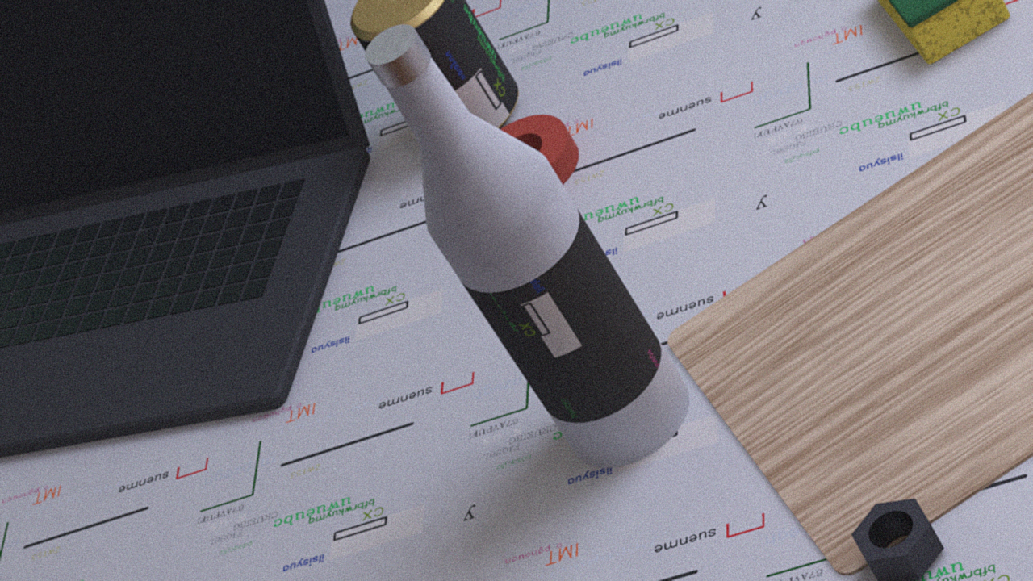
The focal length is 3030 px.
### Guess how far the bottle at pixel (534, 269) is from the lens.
5.4 ft

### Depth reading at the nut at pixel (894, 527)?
5.2 ft

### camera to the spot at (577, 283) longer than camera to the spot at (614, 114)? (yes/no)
no

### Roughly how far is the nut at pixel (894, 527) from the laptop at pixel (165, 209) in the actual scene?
2.3 ft

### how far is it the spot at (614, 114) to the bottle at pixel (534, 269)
1.2 ft

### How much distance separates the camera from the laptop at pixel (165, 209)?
6.9 ft

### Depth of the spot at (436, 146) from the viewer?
5.3 ft

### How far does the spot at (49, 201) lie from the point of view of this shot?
7.1 ft

